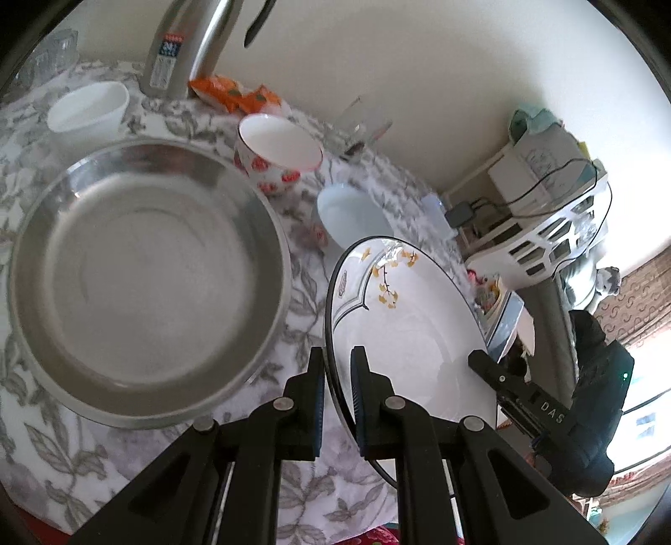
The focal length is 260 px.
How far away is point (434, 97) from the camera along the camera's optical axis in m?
0.450

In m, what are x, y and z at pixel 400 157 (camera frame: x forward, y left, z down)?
(0.609, -0.175, -0.348)

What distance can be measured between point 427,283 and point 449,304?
31 mm

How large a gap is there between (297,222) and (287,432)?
0.271m

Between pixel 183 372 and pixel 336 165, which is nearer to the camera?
pixel 183 372

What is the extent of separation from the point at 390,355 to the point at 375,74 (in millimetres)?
559

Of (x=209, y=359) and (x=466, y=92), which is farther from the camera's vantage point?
(x=466, y=92)

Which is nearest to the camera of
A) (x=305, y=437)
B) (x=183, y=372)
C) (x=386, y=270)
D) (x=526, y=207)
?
(x=305, y=437)

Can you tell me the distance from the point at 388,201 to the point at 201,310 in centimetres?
39.6

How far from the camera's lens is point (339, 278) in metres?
0.150

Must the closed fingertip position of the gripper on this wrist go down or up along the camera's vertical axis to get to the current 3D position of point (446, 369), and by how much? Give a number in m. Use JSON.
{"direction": "down", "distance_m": 0.033}

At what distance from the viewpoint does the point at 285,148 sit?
0.308m

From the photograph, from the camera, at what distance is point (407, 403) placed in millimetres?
76

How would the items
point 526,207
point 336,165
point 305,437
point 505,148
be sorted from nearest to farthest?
point 305,437 < point 336,165 < point 526,207 < point 505,148

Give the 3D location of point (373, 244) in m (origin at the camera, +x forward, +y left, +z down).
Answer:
(0.177, -0.027, -0.031)

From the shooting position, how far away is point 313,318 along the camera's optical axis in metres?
0.268

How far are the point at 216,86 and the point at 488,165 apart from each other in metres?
0.699

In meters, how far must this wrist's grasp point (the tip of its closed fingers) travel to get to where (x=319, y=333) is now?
0.137

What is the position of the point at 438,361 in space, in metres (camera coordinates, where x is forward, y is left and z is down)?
(0.195, -0.085, 0.060)

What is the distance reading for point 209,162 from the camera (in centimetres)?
19.7

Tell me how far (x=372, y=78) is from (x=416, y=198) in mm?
302

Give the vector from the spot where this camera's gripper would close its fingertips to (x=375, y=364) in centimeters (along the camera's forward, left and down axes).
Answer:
(2.9, -2.6, 1.5)

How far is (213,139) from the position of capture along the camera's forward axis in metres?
0.282

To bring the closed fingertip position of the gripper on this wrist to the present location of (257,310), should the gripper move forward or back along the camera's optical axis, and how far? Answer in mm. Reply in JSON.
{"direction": "forward", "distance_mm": 63}

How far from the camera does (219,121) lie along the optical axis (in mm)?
300

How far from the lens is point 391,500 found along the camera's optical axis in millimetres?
218

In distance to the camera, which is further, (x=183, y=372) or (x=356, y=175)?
(x=356, y=175)
